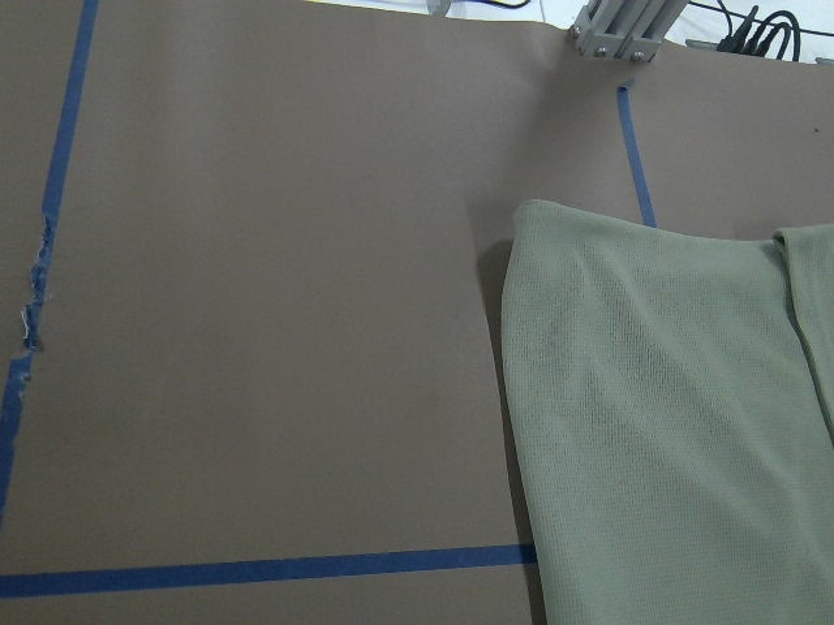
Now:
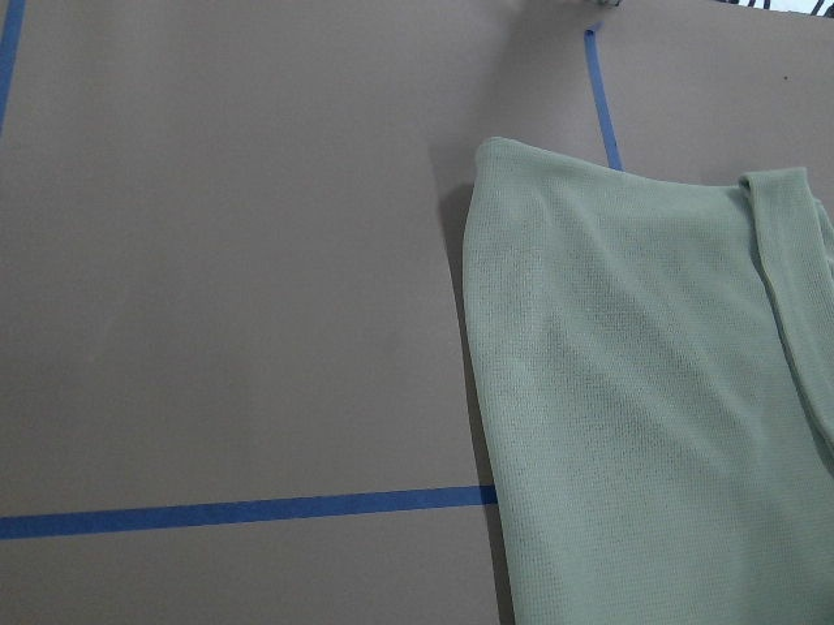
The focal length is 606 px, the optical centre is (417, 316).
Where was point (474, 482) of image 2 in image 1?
[514, 541]
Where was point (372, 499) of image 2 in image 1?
[414, 558]
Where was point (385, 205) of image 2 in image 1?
[425, 263]
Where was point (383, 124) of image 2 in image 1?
[423, 183]
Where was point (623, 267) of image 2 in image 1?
[659, 324]
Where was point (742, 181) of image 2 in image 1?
[776, 237]
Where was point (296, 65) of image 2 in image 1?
[340, 127]
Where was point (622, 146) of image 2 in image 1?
[656, 201]
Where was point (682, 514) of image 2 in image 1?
[721, 576]
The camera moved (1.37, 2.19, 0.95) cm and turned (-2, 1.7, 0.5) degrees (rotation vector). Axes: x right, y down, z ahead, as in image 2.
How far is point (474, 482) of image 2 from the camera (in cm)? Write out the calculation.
Match in image 1: (514, 541)
Lens distortion: small
Without the rotation = (514, 541) rotated by (2, -1.7, -0.5) degrees = (496, 516)
Parallax in y = 516 - 482 = 34 px
Pixels from centre = 516 - 316 = 200 px
Depth = (focal length * move down - pixels from centre * move ahead) / parallax = (606 * 2.19 - 200 * 0.95) / 34 = (1327.14 - 190) / 34 = 1137.14 / 34 = 33.4 cm
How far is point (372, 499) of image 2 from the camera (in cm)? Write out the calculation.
Match in image 1: (414, 558)
Lens distortion: small
Without the rotation = (414, 558) rotated by (2, -1.7, -0.5) degrees = (398, 534)
Parallax in y = 534 - 499 = 35 px
Pixels from centre = 534 - 316 = 218 px
Depth = (focal length * move down - pixels from centre * move ahead) / parallax = (606 * 2.19 - 218 * 0.95) / 35 = (1327.14 - 207.1) / 35 = 1120.04 / 35 = 32.0 cm
